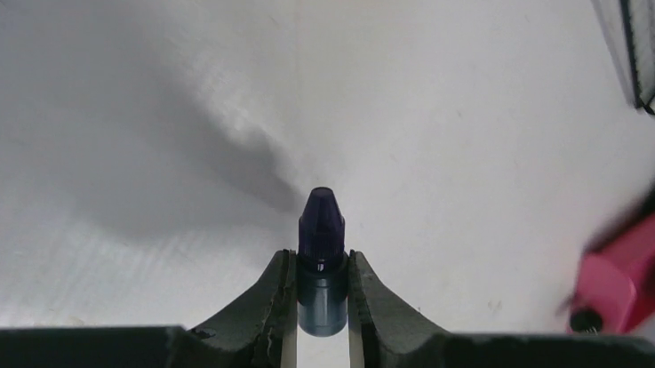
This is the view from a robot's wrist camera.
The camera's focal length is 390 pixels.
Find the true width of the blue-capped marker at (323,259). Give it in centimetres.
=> 1.7
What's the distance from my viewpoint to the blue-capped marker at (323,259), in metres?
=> 0.127
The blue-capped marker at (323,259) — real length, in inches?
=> 2.0
